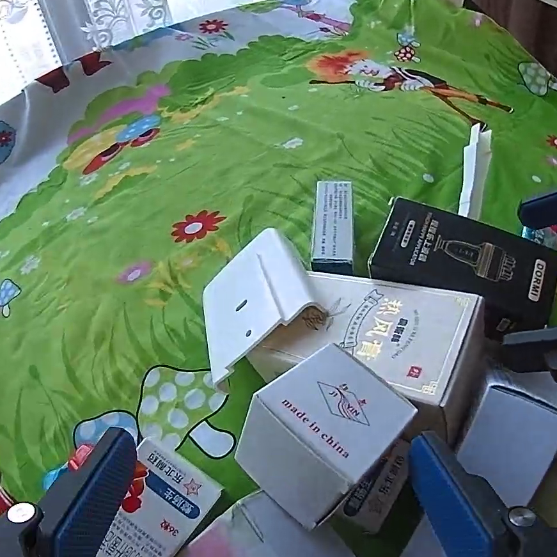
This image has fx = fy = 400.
If the robot turns its camera a little to the right, does the green cartoon cloth at pixel (23, 307) move toward the middle of the view?
no
If this image were displayed mirrored, would the part of the green cartoon cloth at pixel (23, 307) show up on the right or left half?
right
